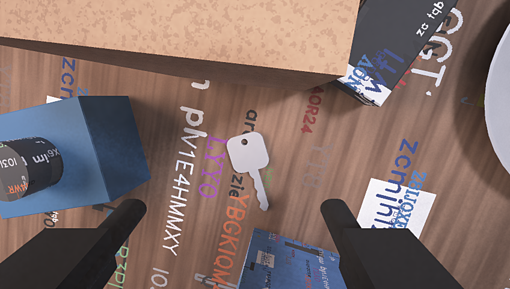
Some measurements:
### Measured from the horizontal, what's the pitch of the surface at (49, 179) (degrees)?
89 deg

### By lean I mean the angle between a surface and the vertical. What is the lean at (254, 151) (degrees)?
90 deg

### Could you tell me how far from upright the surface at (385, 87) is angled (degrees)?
90 deg

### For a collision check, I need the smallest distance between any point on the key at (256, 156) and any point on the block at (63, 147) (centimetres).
5.6 centimeters

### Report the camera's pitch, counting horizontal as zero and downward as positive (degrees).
77 deg

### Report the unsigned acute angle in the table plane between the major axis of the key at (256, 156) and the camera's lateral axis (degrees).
74 deg

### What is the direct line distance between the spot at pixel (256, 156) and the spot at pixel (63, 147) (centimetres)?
10.0 centimeters

